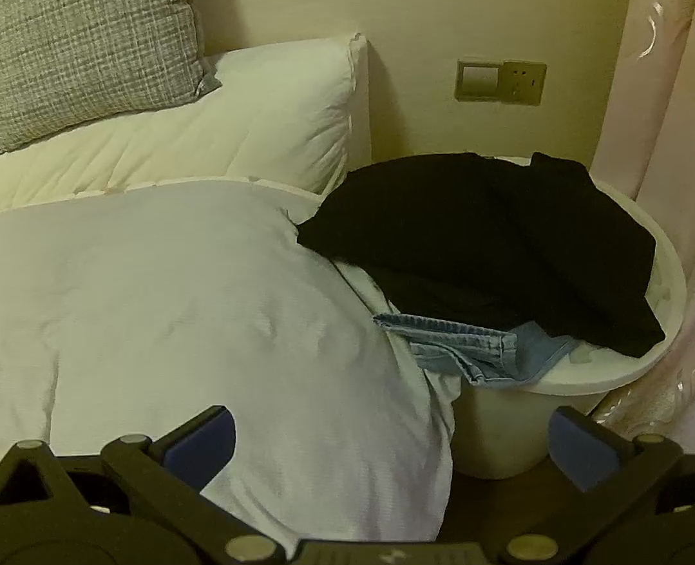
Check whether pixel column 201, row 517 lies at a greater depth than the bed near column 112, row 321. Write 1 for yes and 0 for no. 0
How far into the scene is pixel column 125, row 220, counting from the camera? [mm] 620 mm
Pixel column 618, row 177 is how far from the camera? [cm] 77.7 cm
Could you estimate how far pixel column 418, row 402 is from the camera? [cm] 54.3 cm
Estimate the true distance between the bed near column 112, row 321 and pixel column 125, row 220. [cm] 16.1 cm
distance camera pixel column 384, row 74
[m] 0.807 m
